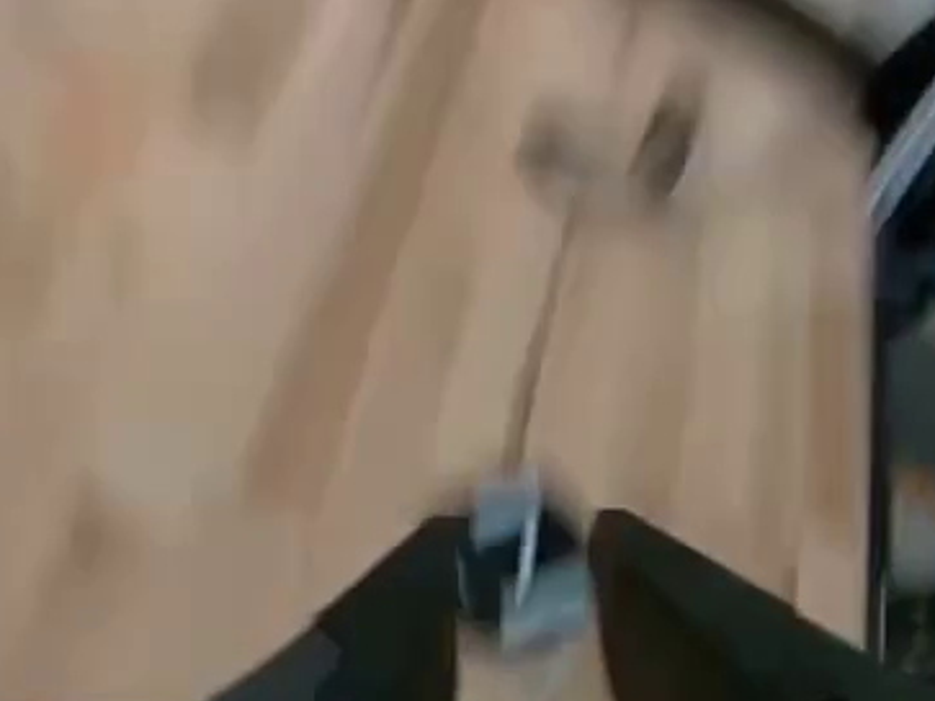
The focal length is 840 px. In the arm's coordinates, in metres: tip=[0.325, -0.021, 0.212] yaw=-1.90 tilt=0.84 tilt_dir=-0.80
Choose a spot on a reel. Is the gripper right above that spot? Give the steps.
Reel: pixel (516, 576)
Going straight down, the gripper lands at: (191, 660)
Error right in the image ≈ 0.134 m
Error up in the image ≈ 0.040 m
Image right, in the arm's axes = (cos(yaw), sin(yaw)) = (cos(-1.90), sin(-1.90)) = (-0.323, -0.946)
Image up, in the arm's axes = (-sin(yaw), cos(yaw)) = (0.946, -0.323)
Move = error right · image right + error up · image up = 0.134 · (-0.323, -0.946) + 0.040 · (0.946, -0.323) = (-0.005, -0.140) m
Target = tip + move = (0.325, -0.021) + (-0.005, -0.140) = (0.320, -0.161) m
Length of the move = √((-0.005)² + (-0.140)²) = 0.140 m
Lined up (within 0.02 m)? 0.140 ≥ 0.02, so no
